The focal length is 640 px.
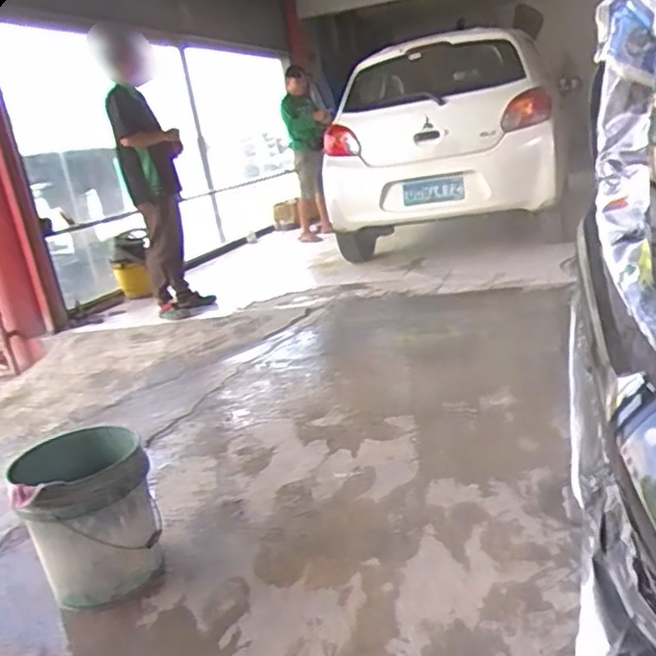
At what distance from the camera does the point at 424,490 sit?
162.6 centimetres

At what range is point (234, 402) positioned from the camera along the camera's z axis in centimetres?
223.5

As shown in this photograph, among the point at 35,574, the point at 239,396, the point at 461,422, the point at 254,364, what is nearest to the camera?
the point at 35,574

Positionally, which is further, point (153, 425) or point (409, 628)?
point (153, 425)

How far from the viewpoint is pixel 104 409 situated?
271.5cm

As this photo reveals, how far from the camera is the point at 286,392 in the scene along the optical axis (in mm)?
2255

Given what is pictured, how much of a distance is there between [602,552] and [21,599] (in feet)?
4.25

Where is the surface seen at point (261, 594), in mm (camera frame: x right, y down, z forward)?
(-140, 565, 1345)

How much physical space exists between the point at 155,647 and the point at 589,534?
0.90 meters

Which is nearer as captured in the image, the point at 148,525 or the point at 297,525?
the point at 148,525

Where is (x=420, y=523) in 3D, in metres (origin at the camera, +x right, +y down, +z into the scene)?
(0.220, 0.465, 1.508)

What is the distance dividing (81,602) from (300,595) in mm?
469

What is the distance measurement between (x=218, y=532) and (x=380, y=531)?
0.40 m

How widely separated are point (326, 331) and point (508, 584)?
1.65 meters

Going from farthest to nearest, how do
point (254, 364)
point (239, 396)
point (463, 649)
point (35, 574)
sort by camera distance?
point (254, 364)
point (239, 396)
point (35, 574)
point (463, 649)

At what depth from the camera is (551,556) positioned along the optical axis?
4.294 ft

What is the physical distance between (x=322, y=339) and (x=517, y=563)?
59.07 inches

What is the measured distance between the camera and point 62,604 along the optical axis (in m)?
1.34

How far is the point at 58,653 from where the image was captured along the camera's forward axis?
1.28m

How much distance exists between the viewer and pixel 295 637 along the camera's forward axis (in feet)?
3.95

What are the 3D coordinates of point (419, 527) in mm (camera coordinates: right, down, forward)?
(211, 461, 1465)

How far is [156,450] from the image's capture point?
2000mm

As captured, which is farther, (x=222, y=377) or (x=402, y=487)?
(x=222, y=377)
